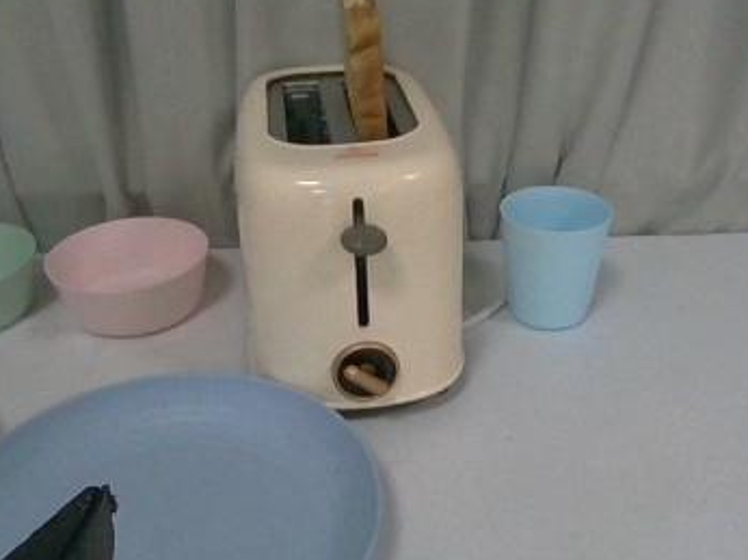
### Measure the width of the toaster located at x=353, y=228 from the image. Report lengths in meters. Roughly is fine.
0.13

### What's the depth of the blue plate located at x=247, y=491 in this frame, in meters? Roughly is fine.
0.47

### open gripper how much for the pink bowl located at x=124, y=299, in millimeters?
115

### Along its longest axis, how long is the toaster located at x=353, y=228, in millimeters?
187

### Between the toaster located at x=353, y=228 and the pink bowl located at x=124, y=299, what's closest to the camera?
toaster

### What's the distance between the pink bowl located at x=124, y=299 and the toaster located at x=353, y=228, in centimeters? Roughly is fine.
21

